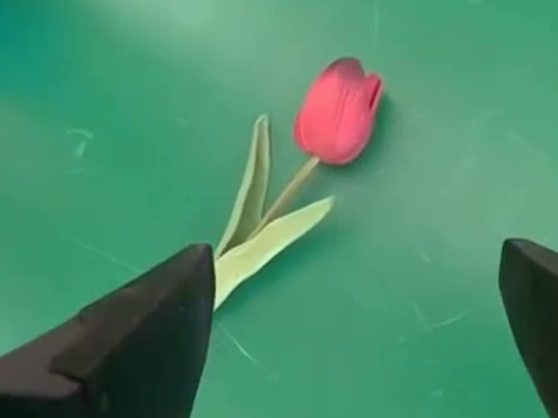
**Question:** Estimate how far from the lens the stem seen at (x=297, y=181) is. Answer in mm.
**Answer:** ~258mm.

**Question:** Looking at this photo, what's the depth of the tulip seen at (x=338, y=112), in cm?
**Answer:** ~23.2cm.

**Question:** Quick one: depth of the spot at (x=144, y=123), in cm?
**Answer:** ~31.0cm.

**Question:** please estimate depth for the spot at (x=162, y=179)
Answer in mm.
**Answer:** ~299mm.

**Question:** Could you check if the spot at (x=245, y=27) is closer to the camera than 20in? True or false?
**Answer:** True.

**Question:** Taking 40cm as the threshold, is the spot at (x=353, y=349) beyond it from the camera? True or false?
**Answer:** False.

